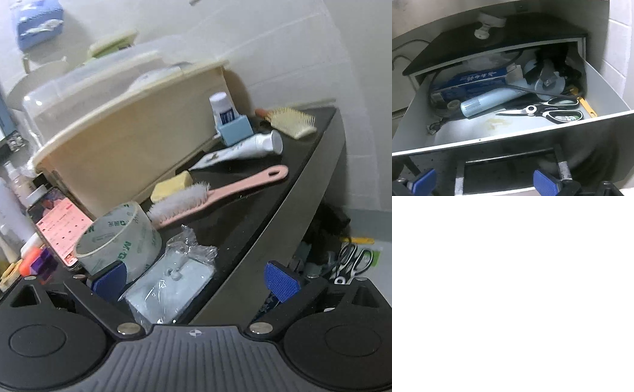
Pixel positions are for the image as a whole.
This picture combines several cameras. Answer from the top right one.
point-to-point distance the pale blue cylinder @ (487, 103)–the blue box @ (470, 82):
7.3 centimeters
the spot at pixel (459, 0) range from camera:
24.7 centimeters
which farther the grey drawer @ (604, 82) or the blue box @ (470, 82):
the blue box
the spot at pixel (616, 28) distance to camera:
28.6 centimeters
